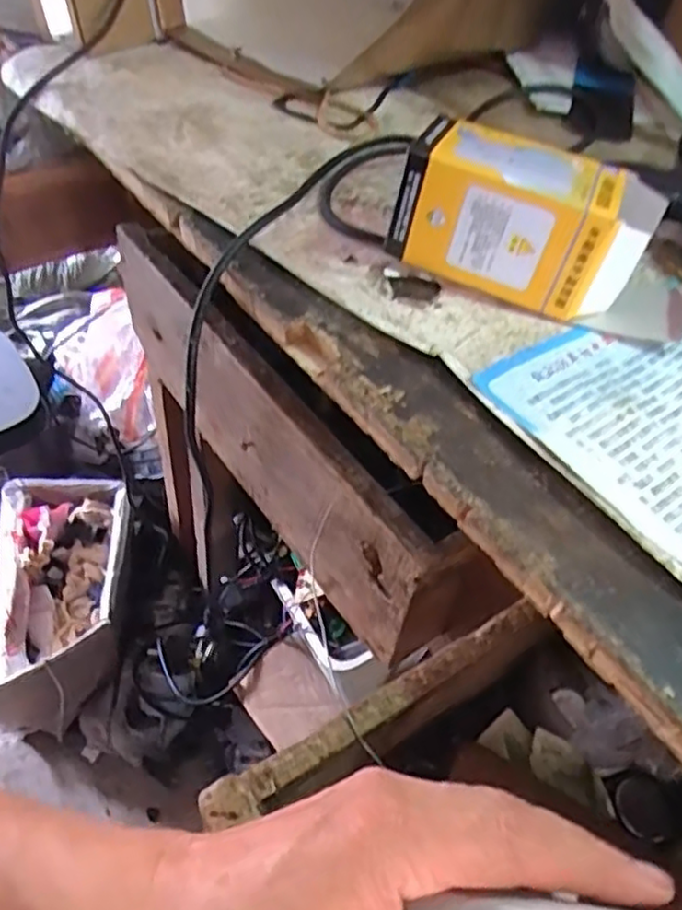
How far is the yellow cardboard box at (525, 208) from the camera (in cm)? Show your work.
Edges: (401, 183), (639, 261)
True span: about 15.0 cm
Span in pixels = sqrt((639 - 401)^2 + (261 - 183)^2) = 250 px
Focal length: about 670 px
Depth = focal length * true span / span in pixels = 670 * 15.0 / 250 = 40.2 cm
